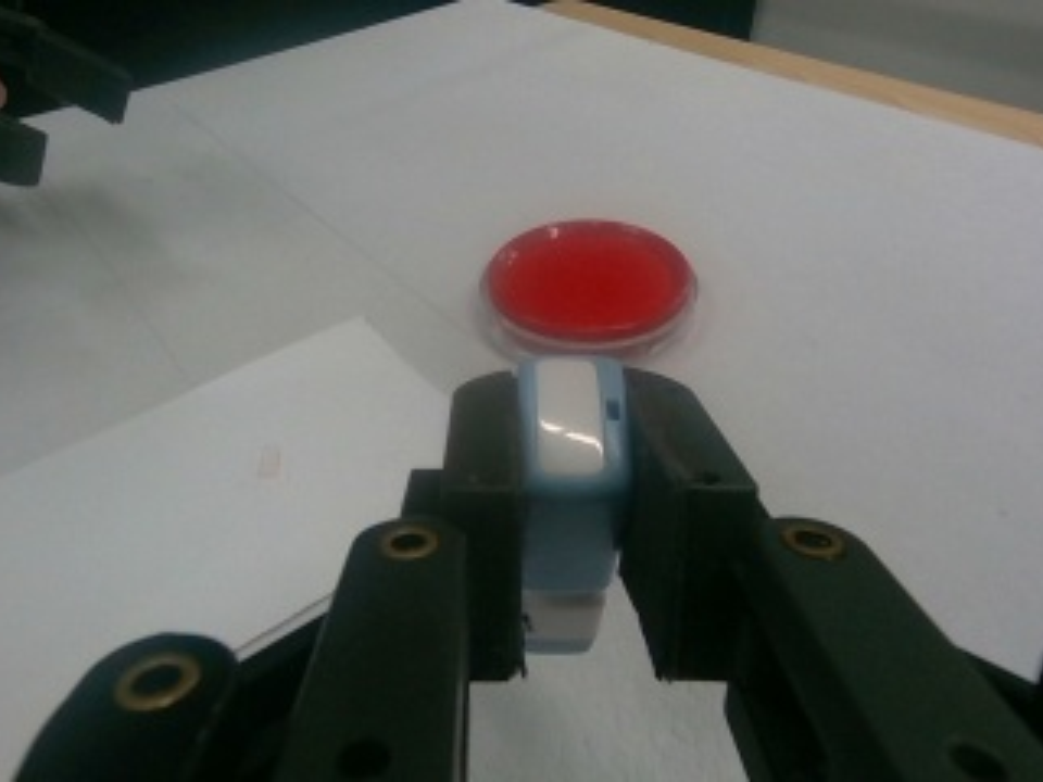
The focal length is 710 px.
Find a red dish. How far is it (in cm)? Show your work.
Position in the image: (591, 285)
Edge pixels: (484, 283), (695, 291)
Apparent size = sqrt((695 - 484)^2 + (291 - 283)^2) = 211 px
Real size ≈ 7.7 cm
Depth = focal length * real size / apparent size = 710 * 7.7 / 211 = 25.9 cm
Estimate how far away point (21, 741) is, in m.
0.164
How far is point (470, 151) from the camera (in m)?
0.386
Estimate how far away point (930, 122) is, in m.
0.377
